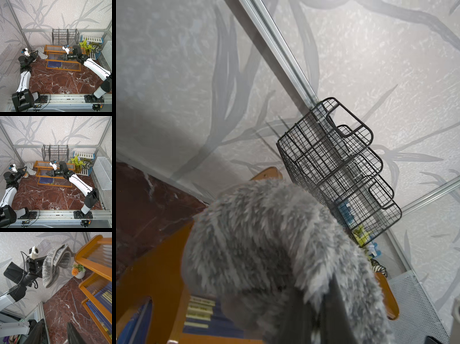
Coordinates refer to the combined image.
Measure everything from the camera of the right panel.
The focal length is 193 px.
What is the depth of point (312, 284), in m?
0.072
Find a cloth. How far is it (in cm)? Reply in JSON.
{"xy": [268, 238], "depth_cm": 9.0}
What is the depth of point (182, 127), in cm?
42.1
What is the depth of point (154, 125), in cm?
40.1
